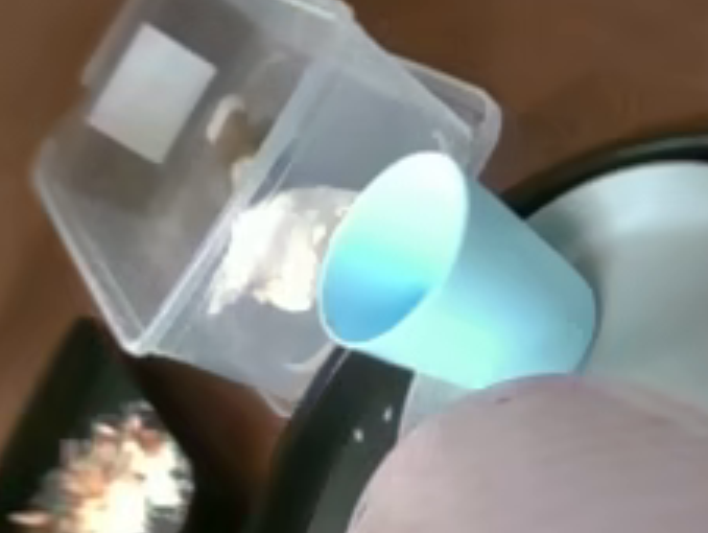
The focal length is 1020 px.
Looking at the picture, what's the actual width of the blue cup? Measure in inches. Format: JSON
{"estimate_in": 2.5}
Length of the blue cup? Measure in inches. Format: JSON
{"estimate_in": 4.1}
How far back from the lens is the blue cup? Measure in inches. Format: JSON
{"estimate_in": 13.3}
